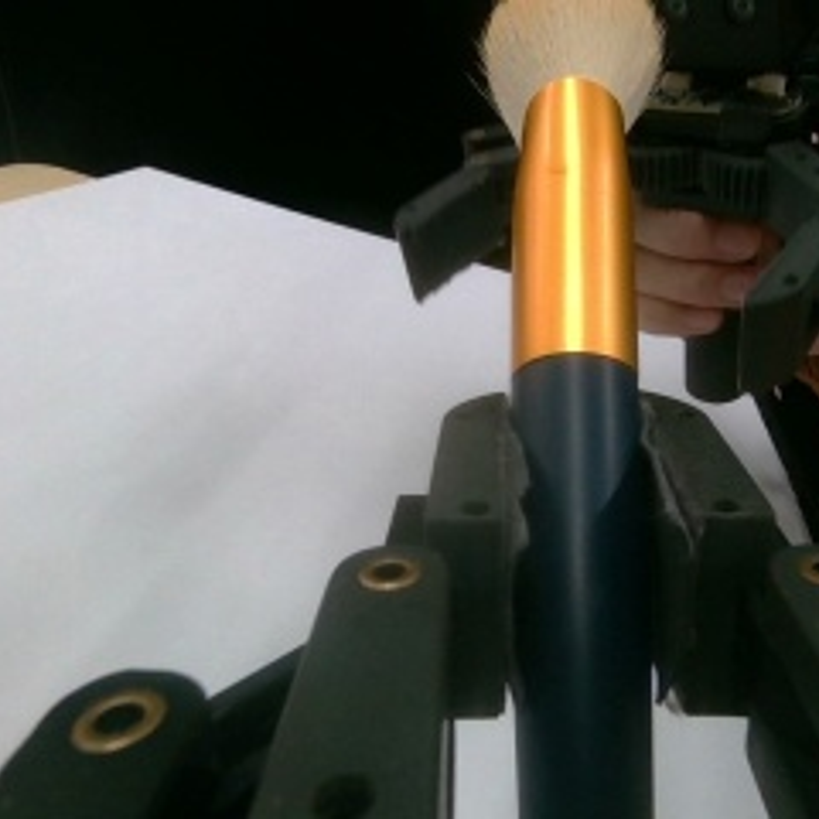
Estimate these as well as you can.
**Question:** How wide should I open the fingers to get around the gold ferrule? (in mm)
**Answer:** 15 mm

